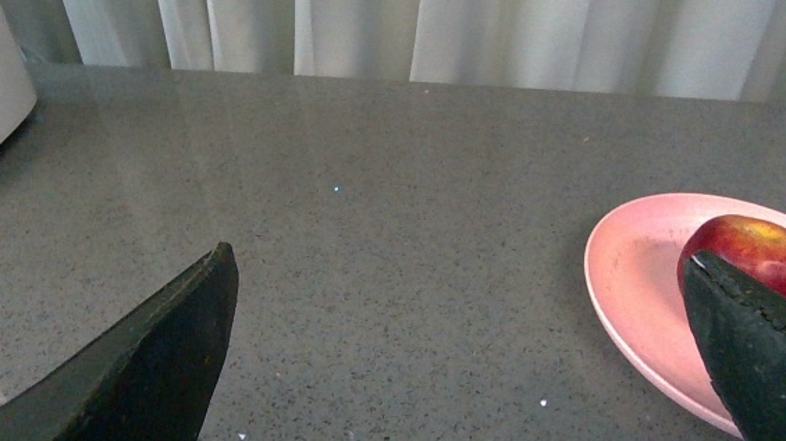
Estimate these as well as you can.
<question>Shifting the gripper to the camera's right: is that moving closer to the apple?
A: no B: yes</question>
<answer>B: yes</answer>
<question>Relative to the apple, does the gripper go toward or away from it when sliding slightly left in the camera's view?
A: away from B: toward</question>
<answer>A: away from</answer>
<question>For someone standing behind the camera and looking the same way, is the plate seen at (632, 253) to their right or left?
A: right B: left</question>
<answer>A: right</answer>
